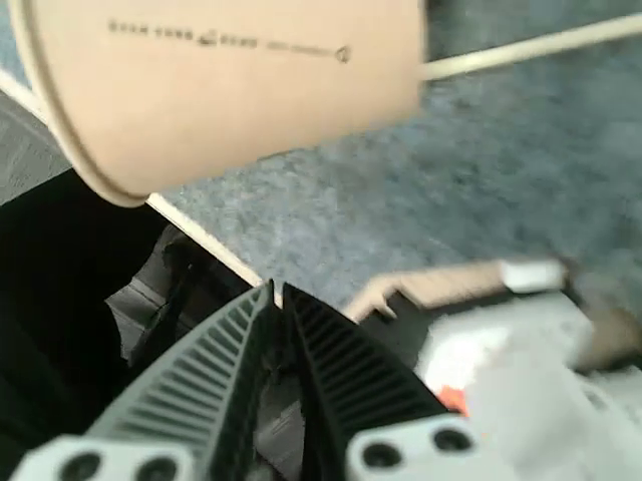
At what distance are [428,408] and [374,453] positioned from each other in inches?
0.69

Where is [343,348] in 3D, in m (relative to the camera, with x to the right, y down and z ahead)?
(0.007, 0.025, 0.103)

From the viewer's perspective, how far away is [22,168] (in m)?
0.802

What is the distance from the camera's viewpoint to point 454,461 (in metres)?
0.071

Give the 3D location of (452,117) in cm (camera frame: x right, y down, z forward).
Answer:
(5.3, -4.5, 17.1)

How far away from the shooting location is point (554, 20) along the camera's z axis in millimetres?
152

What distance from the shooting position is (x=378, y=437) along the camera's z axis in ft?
0.244

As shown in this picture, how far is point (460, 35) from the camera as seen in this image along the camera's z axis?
0.515 feet

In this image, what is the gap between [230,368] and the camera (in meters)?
0.095

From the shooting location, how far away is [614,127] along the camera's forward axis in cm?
16.9

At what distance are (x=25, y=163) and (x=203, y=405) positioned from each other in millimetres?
875

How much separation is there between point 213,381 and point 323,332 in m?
0.029

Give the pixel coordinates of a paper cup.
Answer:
[230, 81]

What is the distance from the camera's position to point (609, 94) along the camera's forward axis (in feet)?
0.538

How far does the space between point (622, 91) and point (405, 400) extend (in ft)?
0.477
